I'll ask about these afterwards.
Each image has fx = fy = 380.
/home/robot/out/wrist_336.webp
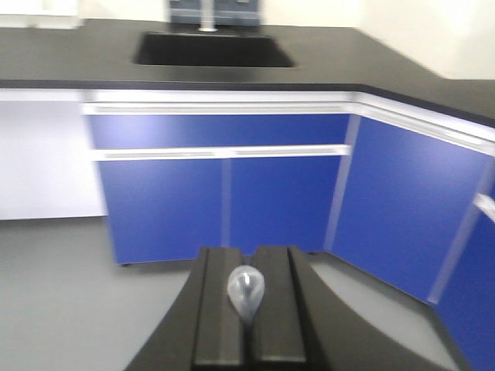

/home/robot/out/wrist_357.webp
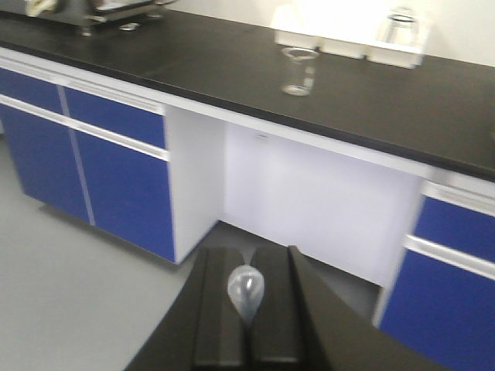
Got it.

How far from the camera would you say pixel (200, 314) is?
About 84 millimeters

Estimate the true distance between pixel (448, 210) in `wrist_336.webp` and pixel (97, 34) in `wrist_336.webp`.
About 1281 millimeters

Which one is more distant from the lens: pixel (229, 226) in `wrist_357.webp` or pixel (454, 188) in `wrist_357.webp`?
Pixel (229, 226) in `wrist_357.webp`

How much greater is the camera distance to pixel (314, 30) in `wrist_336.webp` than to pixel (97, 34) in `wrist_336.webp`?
About 260 millimeters

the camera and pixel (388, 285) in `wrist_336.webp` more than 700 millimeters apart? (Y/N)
Y

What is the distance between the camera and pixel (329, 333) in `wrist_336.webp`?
About 74 millimeters

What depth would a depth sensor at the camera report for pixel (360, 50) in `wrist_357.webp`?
About 1191 millimeters

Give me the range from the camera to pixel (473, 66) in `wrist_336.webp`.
About 1194 millimeters

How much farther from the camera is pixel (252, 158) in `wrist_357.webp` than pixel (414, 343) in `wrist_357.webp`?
About 401 millimeters

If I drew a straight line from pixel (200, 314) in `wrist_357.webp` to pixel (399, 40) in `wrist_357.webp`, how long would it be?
About 1270 millimeters

